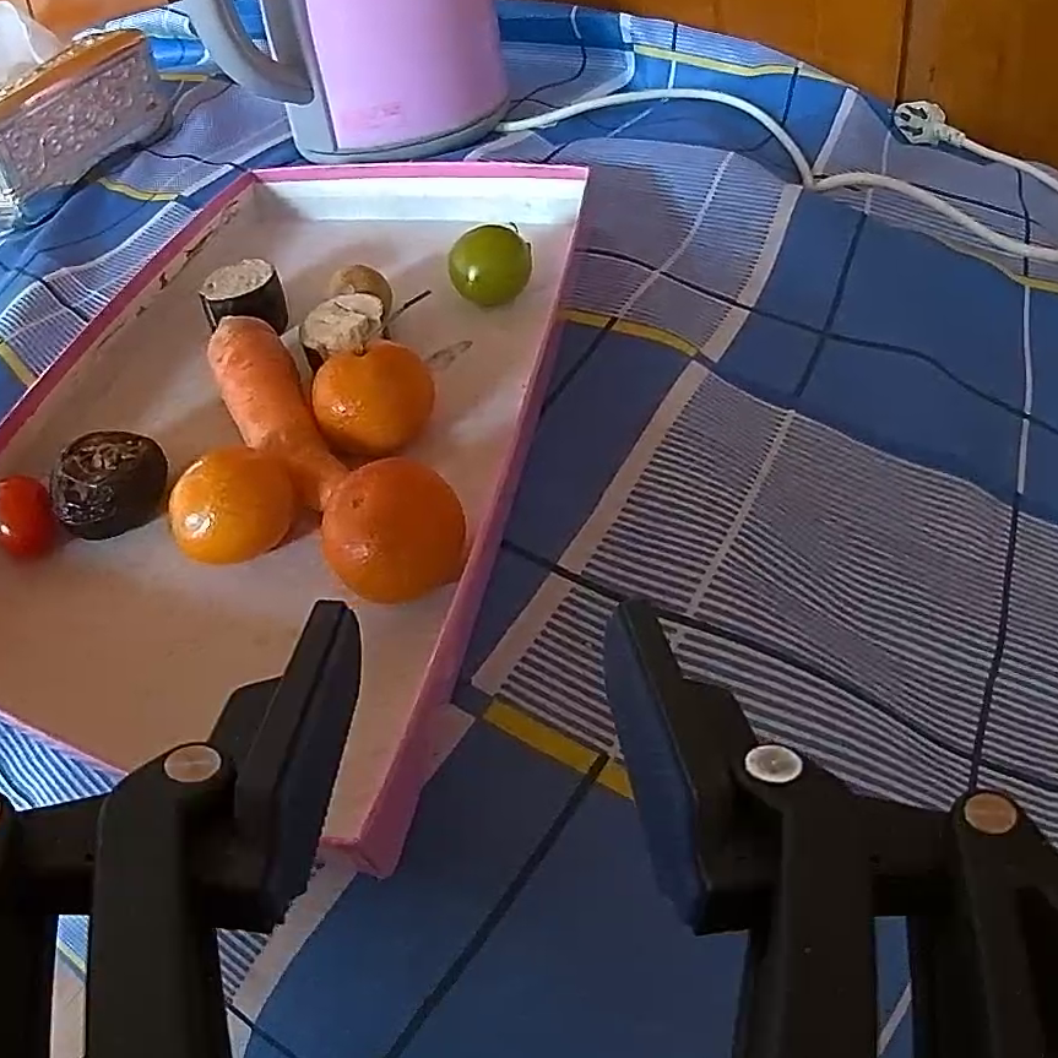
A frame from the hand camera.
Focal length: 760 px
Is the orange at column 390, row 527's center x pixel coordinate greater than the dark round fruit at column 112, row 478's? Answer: yes
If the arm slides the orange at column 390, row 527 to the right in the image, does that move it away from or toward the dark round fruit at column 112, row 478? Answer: away from
